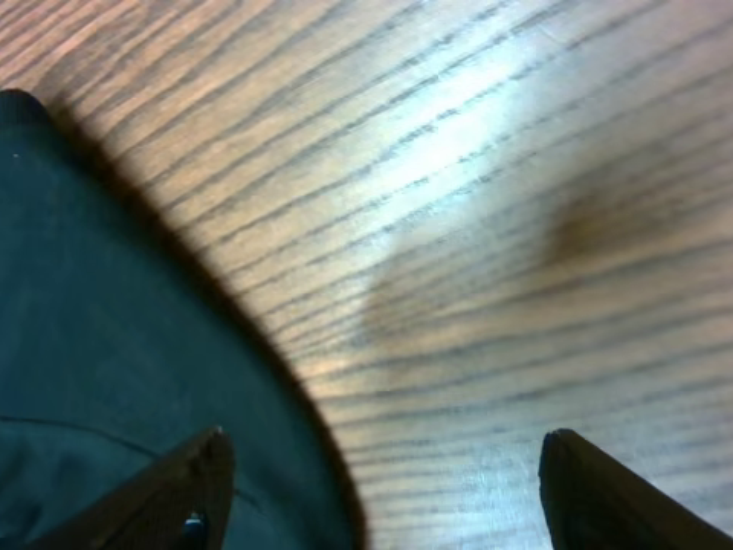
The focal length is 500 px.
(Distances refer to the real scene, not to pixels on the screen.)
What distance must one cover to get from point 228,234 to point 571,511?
122 mm

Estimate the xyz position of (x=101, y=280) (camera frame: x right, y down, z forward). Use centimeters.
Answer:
(-9.0, 0.2, 17.1)

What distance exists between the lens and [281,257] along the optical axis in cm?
15.5

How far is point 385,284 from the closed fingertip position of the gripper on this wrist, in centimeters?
6.1

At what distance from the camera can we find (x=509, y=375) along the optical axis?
142 millimetres

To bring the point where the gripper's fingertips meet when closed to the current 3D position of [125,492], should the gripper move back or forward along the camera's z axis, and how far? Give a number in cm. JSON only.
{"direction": "back", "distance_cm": 2.8}

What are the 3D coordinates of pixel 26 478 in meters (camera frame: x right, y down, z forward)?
(-0.140, 0.084, 0.209)

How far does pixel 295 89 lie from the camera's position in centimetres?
14.2

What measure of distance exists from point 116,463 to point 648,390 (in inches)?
7.32

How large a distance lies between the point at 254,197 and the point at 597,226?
0.325 ft

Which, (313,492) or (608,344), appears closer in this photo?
(608,344)

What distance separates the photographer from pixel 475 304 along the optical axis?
14.0 centimetres

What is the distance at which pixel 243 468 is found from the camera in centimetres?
17.0

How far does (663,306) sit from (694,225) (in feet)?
0.07

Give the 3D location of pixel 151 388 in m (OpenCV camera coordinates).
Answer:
(-0.075, 0.040, 0.177)

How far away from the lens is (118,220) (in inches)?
6.46

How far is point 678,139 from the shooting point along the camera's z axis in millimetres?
117

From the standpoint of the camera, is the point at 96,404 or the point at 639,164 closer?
the point at 639,164

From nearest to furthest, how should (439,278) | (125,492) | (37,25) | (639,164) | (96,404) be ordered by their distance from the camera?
(125,492) → (639,164) → (439,278) → (37,25) → (96,404)

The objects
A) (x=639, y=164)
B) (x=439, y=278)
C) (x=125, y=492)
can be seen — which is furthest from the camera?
(x=439, y=278)

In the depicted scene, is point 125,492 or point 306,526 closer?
point 125,492

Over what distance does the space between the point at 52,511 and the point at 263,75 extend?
0.20 meters

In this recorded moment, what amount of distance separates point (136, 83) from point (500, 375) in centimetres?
14.3

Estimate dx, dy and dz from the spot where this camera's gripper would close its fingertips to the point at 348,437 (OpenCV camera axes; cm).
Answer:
(-0.9, 1.9, 6.7)

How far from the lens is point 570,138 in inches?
4.88

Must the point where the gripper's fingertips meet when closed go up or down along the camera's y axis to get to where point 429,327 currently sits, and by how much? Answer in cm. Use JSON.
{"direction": "up", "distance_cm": 1.9}

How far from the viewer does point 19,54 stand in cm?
16.7
